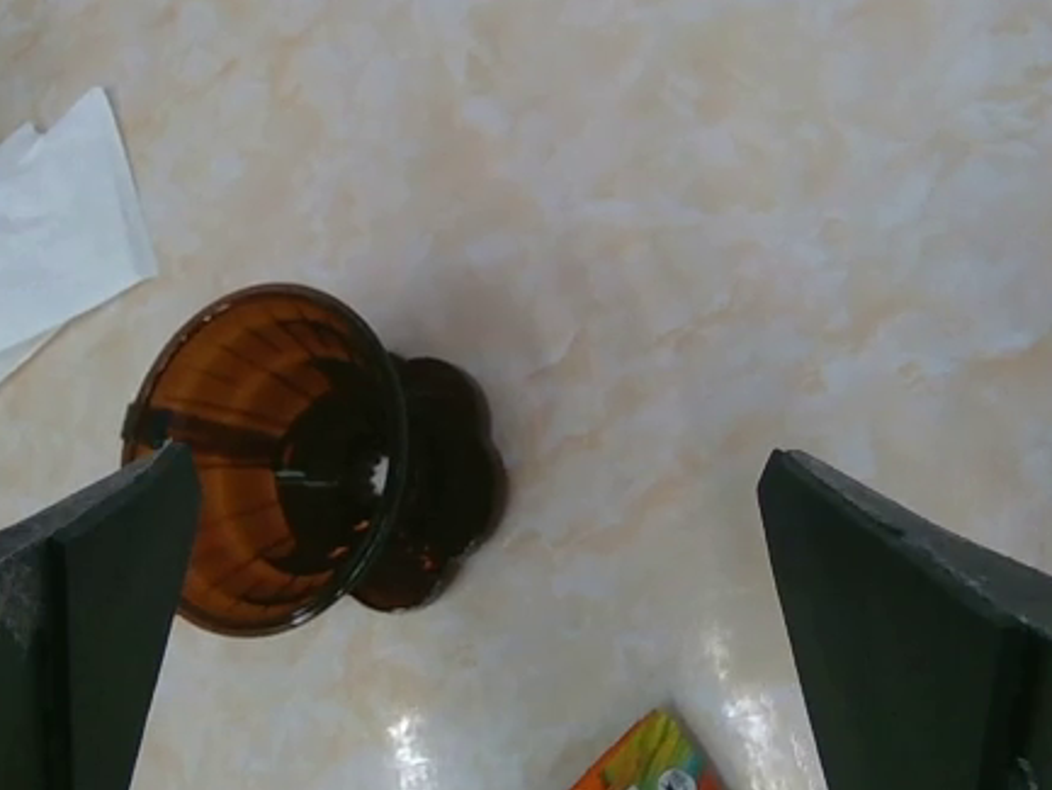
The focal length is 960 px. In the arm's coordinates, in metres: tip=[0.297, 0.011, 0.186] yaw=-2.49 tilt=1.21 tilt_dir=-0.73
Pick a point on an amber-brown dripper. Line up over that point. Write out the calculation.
Amber-brown dripper: at (348, 465)
Where the gripper would land: (731, 551)
Offset right in the picture ~ -0.139 m
Offset up in the picture ~ 0.036 m
Picture right, in the arm's axes = (cos(yaw), sin(yaw)) = (cos(-2.49), sin(-2.49)) = (-0.795, -0.606)
Picture up, in the arm's axes = (-sin(yaw), cos(yaw)) = (0.606, -0.795)
Move = offset right * picture right + offset up * picture up = -0.139 * (-0.795, -0.606) + 0.036 * (0.606, -0.795) = (0.132, 0.056) m
Goal = tip + move = (0.297, 0.011) + (0.132, 0.056) = (0.429, 0.067) m
Length of the move = sqrt(0.132**2 + 0.056**2) = 0.143 m
Already lined up (within 0.02 m)? 0.143 >= 0.02, so no
